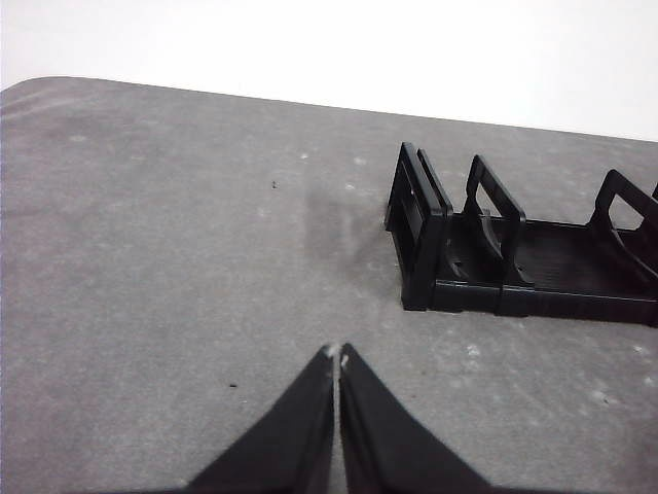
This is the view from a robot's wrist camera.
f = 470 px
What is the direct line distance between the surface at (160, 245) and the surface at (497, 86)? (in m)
~0.571 m

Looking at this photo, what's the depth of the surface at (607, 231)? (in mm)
~412 mm

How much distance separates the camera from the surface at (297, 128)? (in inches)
~24.0 in

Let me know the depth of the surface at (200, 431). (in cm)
~23.0 cm

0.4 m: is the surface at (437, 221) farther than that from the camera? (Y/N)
N

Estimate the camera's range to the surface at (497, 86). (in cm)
~71.1 cm

